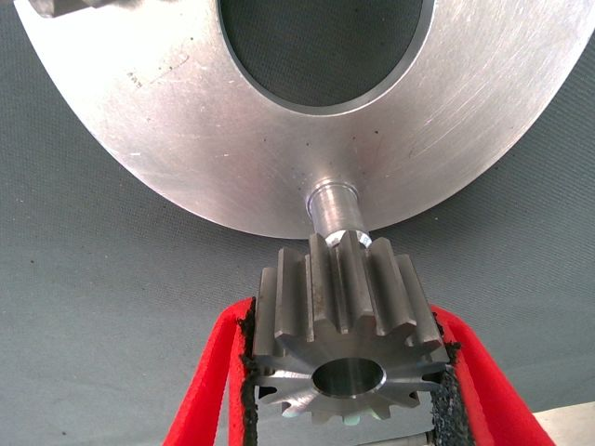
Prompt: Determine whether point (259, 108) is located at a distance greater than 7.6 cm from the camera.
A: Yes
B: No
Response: A

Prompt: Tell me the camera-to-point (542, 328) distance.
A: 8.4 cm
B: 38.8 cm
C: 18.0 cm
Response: C

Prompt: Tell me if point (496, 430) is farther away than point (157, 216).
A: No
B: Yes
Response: A

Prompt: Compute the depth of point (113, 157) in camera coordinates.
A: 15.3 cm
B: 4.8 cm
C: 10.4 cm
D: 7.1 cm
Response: C

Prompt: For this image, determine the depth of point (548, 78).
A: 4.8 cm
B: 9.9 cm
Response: B

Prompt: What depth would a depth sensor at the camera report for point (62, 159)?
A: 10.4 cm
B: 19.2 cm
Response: A

